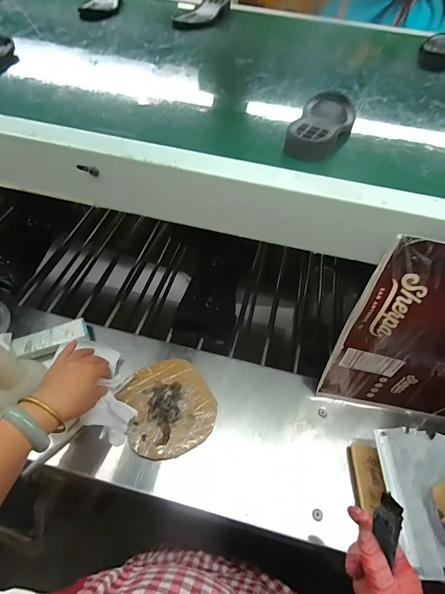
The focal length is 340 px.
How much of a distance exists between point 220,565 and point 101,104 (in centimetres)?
70.7

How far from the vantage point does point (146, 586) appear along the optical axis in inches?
10.72

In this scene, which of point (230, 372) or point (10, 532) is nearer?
point (230, 372)

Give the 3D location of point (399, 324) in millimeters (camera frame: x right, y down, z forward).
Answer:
(225, 35, 429)

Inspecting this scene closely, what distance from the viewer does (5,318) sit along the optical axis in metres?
0.63

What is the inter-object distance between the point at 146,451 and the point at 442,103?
0.74m

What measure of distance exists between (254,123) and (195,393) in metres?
0.42

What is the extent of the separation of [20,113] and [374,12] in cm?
121.6

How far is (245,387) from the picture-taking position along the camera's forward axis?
0.59 m

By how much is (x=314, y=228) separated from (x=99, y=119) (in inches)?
12.78

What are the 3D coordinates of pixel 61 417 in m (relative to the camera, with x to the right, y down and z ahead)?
(-0.201, 0.151, 0.427)

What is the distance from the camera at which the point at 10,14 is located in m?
0.74

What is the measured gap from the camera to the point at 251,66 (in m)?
0.63

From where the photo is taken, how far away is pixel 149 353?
63.5cm

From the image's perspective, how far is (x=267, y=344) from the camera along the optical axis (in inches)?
26.97

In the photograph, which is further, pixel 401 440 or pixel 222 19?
pixel 222 19

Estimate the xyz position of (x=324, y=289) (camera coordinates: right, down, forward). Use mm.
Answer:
(195, -14, 649)

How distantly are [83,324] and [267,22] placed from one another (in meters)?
0.86

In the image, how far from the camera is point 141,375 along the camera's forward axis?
0.57m

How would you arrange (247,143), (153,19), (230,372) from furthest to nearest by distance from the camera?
(153,19) → (230,372) → (247,143)

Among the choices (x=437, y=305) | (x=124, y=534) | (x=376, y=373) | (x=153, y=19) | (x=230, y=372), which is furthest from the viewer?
(x=124, y=534)

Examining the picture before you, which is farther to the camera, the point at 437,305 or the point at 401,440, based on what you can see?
the point at 401,440

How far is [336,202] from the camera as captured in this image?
365mm
